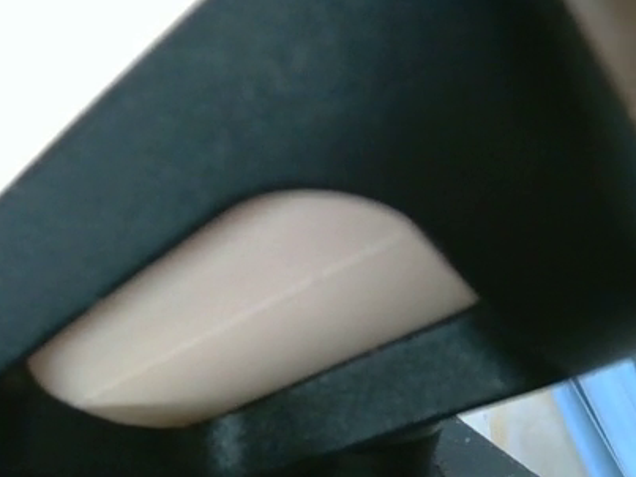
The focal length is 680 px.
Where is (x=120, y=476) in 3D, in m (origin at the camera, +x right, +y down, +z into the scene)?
(-0.021, 0.025, 0.071)

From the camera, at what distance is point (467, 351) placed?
6.2 cm

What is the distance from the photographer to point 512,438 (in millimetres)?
304

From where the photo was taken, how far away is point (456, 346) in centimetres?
6.2

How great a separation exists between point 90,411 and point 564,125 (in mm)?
53

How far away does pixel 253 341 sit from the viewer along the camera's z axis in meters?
0.065

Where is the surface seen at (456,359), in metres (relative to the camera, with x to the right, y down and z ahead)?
(0.013, 0.011, 0.062)

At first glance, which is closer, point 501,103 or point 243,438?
point 501,103

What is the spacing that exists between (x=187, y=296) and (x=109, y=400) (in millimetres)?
16

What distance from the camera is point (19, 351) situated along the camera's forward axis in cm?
6.4

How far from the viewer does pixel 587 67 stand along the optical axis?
0.156ft

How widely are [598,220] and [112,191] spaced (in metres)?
0.039

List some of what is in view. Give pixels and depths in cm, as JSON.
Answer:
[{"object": "clip", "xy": [349, 386], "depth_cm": 6.6}]

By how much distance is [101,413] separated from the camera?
0.071 meters

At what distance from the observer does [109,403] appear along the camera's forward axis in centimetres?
7.0
